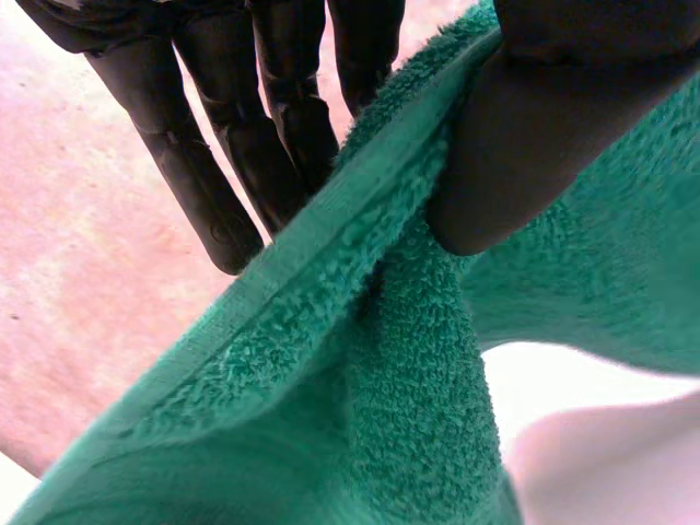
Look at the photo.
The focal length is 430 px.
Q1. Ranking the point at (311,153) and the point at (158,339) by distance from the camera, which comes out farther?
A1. point at (158,339)

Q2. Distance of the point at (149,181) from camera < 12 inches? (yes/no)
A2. no

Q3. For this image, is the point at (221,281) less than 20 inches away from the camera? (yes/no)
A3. no

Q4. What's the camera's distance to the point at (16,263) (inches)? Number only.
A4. 21.2

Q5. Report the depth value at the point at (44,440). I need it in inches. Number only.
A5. 21.0

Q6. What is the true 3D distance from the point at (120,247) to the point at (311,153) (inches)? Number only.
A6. 20.4

